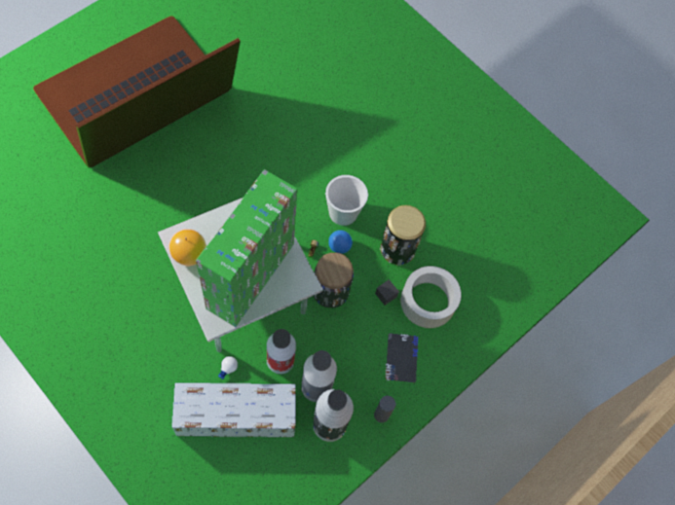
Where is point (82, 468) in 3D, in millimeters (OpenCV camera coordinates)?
(-680, 576, 2211)

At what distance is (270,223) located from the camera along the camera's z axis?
47.04 inches

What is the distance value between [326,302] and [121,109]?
49.0cm

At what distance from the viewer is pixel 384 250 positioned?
153.1cm

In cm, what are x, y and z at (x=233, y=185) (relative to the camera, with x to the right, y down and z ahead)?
(-20.0, -12.9, 159.5)

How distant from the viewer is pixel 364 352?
1.48 m

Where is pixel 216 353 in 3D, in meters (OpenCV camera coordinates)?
(-0.212, 0.178, 1.458)

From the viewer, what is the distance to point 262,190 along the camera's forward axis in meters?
1.22

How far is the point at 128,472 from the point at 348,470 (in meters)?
0.36

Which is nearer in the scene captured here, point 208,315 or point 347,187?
point 208,315

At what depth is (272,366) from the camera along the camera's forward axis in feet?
4.68

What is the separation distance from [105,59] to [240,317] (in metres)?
0.68

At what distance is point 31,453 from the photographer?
2.22 metres

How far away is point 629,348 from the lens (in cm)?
246.5

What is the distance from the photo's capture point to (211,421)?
1.34m

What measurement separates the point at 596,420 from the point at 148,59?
132.3 centimetres

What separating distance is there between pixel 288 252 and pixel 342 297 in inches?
5.42

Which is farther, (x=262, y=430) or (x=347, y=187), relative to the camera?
(x=347, y=187)

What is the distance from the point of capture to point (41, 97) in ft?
5.35

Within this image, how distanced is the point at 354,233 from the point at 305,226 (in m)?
0.09
